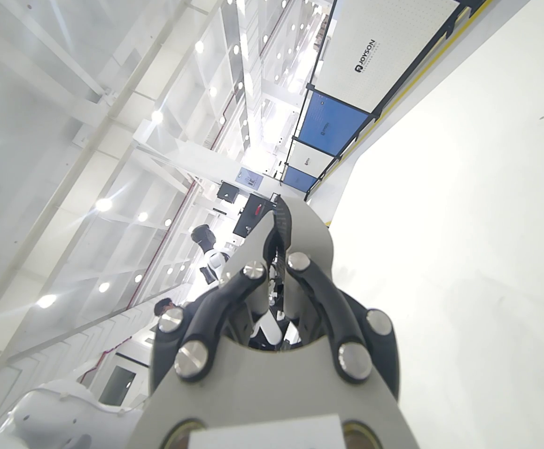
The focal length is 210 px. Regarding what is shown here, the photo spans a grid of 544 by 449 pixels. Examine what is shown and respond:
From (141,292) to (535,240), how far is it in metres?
6.366

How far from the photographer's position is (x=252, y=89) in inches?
202.92

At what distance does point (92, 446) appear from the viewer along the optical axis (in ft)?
1.452

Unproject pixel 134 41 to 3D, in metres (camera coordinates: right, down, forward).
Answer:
(-2.065, -2.786, 3.196)

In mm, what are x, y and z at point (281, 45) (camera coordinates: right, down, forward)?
(271, -4690, 5144)

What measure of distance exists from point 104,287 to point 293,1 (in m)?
7.784

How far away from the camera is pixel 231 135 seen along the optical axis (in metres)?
5.578

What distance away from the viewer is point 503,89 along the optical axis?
21.8 centimetres

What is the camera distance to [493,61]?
0.802 feet

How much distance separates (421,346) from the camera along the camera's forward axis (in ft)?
0.717

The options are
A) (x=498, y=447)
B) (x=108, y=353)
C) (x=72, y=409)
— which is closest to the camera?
(x=498, y=447)

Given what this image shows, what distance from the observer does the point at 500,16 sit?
0.996 m

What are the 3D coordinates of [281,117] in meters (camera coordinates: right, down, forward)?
(0.295, -3.031, 5.676)

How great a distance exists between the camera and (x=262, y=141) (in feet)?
19.249

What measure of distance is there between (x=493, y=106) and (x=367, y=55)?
204.7 cm

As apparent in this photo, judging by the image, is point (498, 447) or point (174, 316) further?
point (498, 447)

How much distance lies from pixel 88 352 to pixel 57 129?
13.127ft

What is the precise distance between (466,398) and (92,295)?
566.2 centimetres

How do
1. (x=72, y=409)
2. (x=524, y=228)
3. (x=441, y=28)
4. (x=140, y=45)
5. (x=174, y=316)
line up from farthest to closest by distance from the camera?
(x=140, y=45), (x=441, y=28), (x=72, y=409), (x=524, y=228), (x=174, y=316)

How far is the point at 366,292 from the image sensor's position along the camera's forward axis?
1.169 ft

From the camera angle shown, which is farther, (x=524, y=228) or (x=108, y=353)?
(x=108, y=353)

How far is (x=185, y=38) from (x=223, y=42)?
106.1cm

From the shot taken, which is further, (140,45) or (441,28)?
(140,45)
